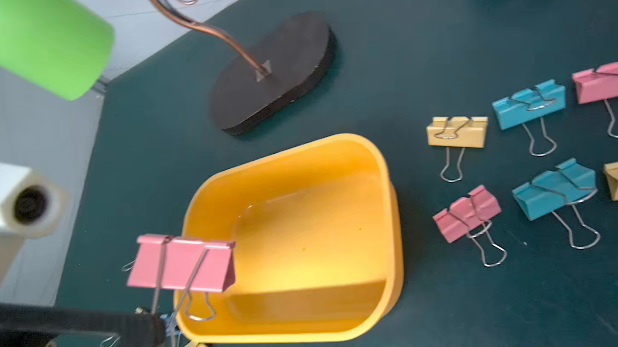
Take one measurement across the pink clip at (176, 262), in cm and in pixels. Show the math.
True span ≈ 5.1 cm
Opposite edges: (135, 259), (234, 268)
Span in the image = √((234 − 135)² + (268 − 259)²) = 99 px
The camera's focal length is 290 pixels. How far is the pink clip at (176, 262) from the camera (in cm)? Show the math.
Depth = focal length × true span / span in the image = 290 × 5.1 / 99 = 14.9 cm
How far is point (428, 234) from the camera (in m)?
0.280
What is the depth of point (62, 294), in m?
0.536
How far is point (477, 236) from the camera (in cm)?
26.0
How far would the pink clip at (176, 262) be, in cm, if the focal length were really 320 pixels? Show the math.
Depth = focal length × true span / span in the image = 320 × 5.1 / 99 = 16.5 cm
